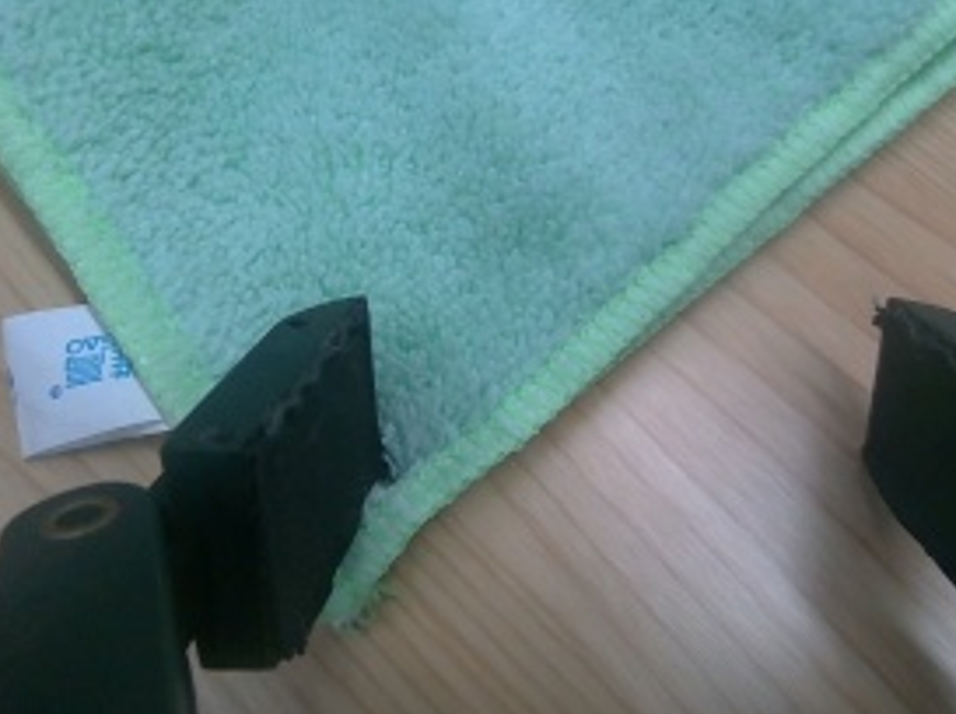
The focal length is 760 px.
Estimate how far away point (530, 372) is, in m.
0.095
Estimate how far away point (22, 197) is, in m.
0.111
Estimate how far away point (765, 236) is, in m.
0.110
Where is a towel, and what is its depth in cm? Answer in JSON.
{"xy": [470, 103], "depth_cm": 11.5}
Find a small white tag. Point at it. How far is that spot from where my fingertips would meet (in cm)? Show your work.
Where the fingertips would meet: pixel (619, 348), depth ≈ 11.2 cm
Small white tag: pixel (82, 404), depth ≈ 11.1 cm
Forward = object depth − fingertip depth = 11.1 − 11.2 = -0.1 cm
Right of the fingertips ≈ -7.9 cm
Down from the fingertips ≈ 0.8 cm
Total distance = √(forward² + right² + down²) = √((-0.1)² + (-7.9)² + 0.8²) = 7.9 cm
